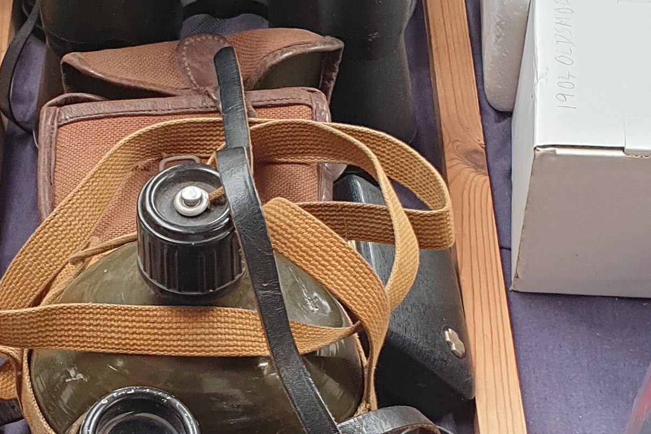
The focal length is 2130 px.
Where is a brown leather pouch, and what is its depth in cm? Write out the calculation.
Pixel: (117, 118)
Edge pixels: (41, 150), (339, 165)
Size in the image = sqrt((339 - 41)**2 + (165 - 150)**2) = 298 px
Real size ~ 12.0 cm
Depth = focal length * real size / size in the image = 2130 * 12.0 / 298 = 85.8 cm
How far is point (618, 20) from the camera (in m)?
0.890
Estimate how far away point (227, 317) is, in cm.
70.8
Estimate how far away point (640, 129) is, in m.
0.843
